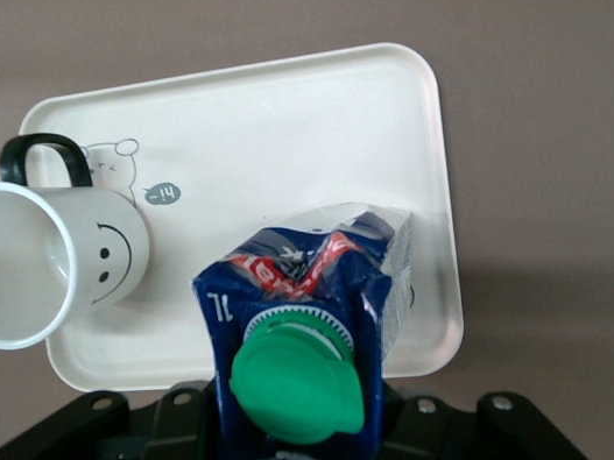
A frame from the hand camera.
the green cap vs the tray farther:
The tray.
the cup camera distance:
329 mm.
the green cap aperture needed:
33 mm.
